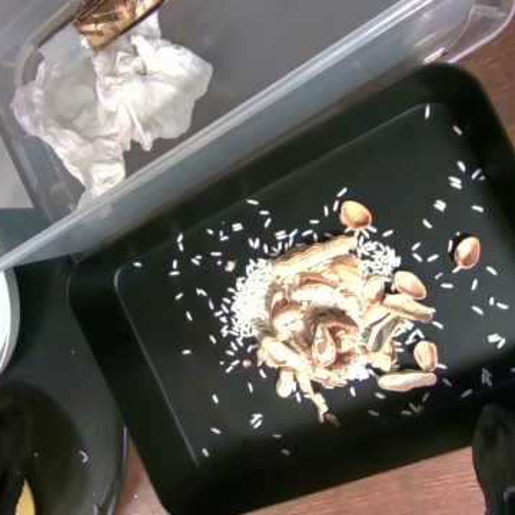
can u tell if the tray at (419, 135) is left or right of gripper
Tell me briefly.

From the hand's current position, the tray at (419, 135) is to the right.

How far must you still advance to be level with the tray at (419, 135) in cm? Tell me briefly.

Looking down the gripper's axis, the fingertips are behind the tray at (419, 135) by 20.5 cm.

